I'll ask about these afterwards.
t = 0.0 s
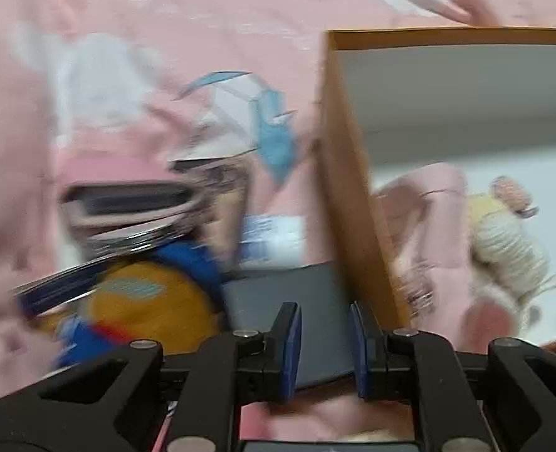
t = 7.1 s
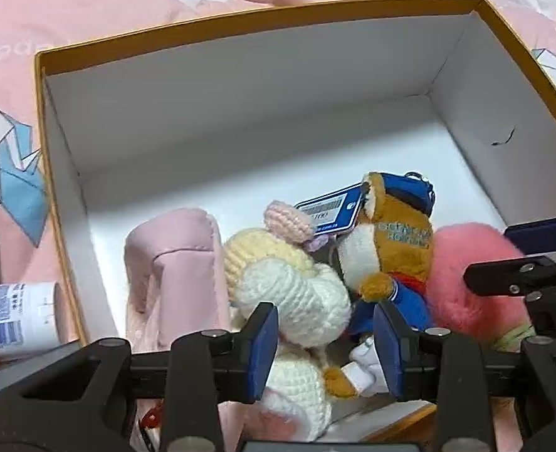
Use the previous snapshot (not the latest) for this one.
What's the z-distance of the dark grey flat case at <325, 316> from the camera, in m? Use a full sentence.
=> The distance from the camera to the dark grey flat case at <325, 316> is 0.281 m.
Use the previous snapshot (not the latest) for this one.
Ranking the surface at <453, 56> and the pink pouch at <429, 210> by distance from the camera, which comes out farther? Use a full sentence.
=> Of the pair the surface at <453, 56> and the pink pouch at <429, 210>, the one farther out is the surface at <453, 56>.
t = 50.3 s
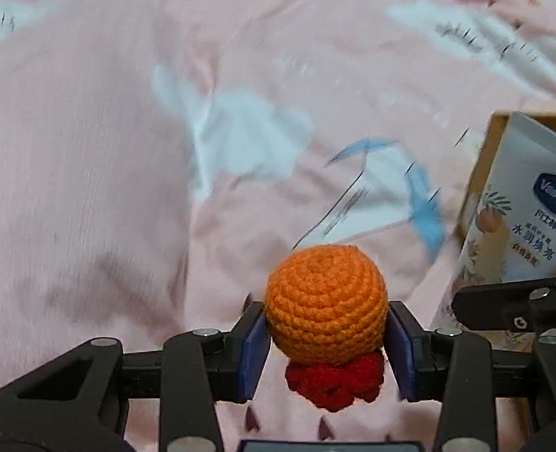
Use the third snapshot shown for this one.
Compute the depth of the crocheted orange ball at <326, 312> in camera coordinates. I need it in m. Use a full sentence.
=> The crocheted orange ball at <326, 312> lies at roughly 0.133 m from the camera.
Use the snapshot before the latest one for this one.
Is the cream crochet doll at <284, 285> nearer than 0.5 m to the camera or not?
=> yes
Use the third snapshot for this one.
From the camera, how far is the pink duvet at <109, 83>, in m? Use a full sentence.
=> The pink duvet at <109, 83> appears at a camera distance of 0.281 m.
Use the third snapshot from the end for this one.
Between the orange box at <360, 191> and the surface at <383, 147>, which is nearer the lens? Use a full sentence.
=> Comparing how far the surface at <383, 147> and the orange box at <360, 191> are from the camera, the nearer is the orange box at <360, 191>.
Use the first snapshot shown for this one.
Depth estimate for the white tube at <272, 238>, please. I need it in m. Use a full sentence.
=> The depth of the white tube at <272, 238> is 0.320 m.
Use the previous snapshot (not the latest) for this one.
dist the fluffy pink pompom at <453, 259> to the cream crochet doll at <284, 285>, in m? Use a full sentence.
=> The direct distance between the fluffy pink pompom at <453, 259> and the cream crochet doll at <284, 285> works out to 0.110 m.
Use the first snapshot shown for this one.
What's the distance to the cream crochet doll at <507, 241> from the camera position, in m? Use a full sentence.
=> The cream crochet doll at <507, 241> lies at roughly 0.249 m from the camera.
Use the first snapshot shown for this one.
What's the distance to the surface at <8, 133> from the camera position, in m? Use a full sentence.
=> The surface at <8, 133> has a depth from the camera of 0.267 m.
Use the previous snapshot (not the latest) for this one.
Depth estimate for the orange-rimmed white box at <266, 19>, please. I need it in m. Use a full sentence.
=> The depth of the orange-rimmed white box at <266, 19> is 0.249 m.
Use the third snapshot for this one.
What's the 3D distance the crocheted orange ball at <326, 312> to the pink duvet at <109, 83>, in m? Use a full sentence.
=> The distance separating the crocheted orange ball at <326, 312> and the pink duvet at <109, 83> is roughly 0.225 m.
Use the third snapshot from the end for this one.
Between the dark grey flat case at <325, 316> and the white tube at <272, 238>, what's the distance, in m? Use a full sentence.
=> The Euclidean distance from the dark grey flat case at <325, 316> to the white tube at <272, 238> measures 0.069 m.
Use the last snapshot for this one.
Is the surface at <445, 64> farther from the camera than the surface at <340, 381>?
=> yes
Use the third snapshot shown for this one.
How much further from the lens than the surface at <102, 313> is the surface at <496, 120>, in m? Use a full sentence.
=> Compared with the surface at <102, 313>, the surface at <496, 120> is farther from the lens by 0.081 m.
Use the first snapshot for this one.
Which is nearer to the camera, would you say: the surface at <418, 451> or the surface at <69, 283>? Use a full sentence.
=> Between the surface at <418, 451> and the surface at <69, 283>, the one more in the foreground is the surface at <418, 451>.
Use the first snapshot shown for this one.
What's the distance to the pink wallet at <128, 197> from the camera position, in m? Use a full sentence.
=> From the lens, the pink wallet at <128, 197> is about 0.256 m away.
